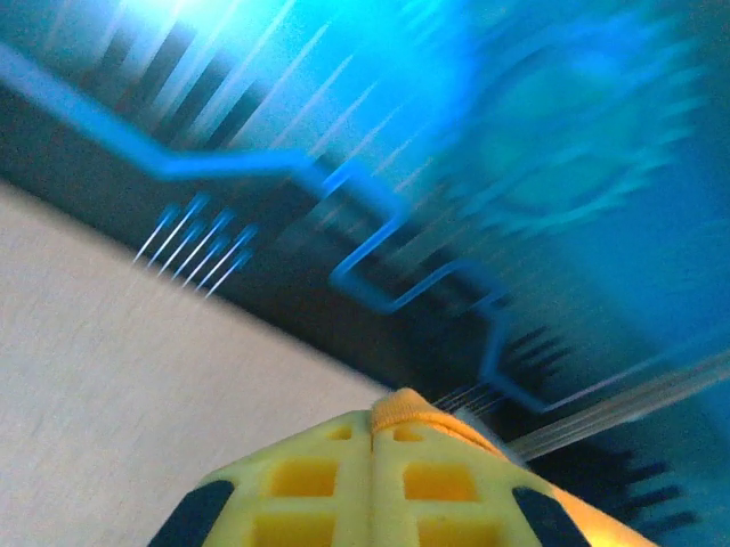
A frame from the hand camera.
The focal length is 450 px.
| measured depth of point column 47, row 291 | 0.486 meters |
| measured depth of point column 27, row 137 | 0.486 meters |
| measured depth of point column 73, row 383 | 0.453 meters |
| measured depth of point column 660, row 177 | 0.561 meters |
